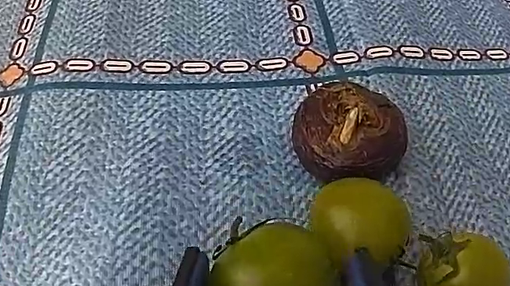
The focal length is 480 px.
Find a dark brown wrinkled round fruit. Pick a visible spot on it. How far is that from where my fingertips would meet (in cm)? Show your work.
Where the fingertips would meet: at (272, 269), depth: about 13.1 cm
Dark brown wrinkled round fruit: at (346, 128), depth: about 14.9 cm
Forward = object depth - fingertip depth = 14.9 - 13.1 = 1.8 cm
Right of the fingertips: about 2.3 cm
Down from the fingertips: about -3.9 cm
Straight-line distance = sqrt(forward^2 + right^2 + down^2) = sqrt(1.8^2 + 2.3^2 + (-3.9)^2) = 4.9 cm
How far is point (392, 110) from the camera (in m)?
0.160
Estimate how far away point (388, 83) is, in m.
0.193
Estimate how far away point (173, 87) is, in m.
0.184
